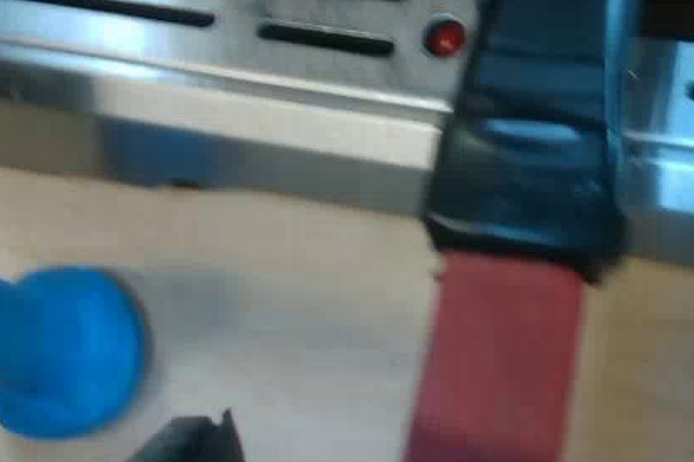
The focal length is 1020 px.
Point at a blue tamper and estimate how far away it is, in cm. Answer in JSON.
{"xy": [49, 345], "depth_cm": 27.6}
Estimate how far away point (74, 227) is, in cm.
32.1
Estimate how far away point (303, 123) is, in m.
0.258
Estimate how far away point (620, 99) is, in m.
0.138
